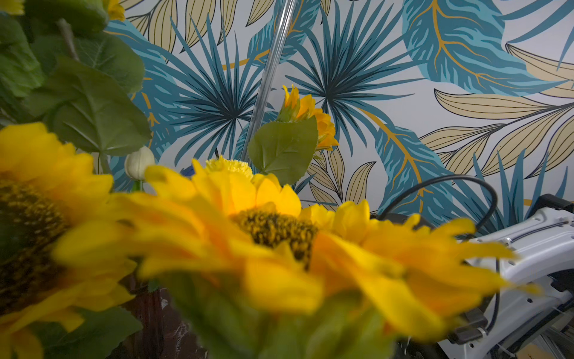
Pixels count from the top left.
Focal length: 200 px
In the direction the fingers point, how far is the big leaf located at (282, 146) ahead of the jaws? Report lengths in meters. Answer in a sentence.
The remaining forward travel before the fingers are even with the big leaf located at (282, 146) is 0.144 m.

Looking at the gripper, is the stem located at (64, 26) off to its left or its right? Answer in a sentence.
Compared with the jaws, the stem located at (64, 26) is off to the left.

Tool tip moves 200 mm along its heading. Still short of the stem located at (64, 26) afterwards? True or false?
false

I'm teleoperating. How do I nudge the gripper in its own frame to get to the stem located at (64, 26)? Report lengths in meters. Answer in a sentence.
The hand-frame displacement from the fingertips to the stem located at (64, 26) is 0.166 m to the left, 0.115 m up and 0.119 m forward.

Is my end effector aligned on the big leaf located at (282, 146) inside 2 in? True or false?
true

